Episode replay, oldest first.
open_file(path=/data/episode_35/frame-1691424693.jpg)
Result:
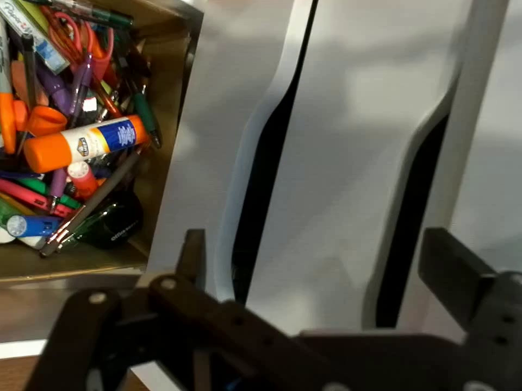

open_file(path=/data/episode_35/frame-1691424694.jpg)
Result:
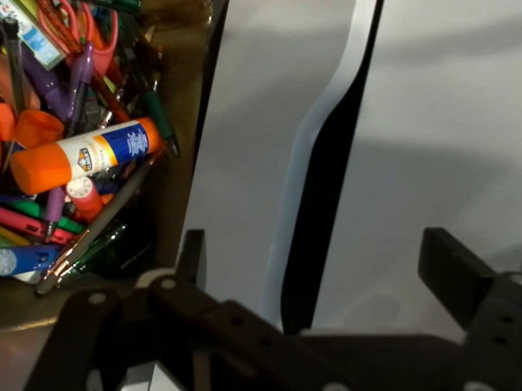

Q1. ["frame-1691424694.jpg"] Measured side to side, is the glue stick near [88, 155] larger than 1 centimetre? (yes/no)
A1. yes

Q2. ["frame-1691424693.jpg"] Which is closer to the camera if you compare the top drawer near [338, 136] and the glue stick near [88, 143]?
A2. The closer one is the top drawer.

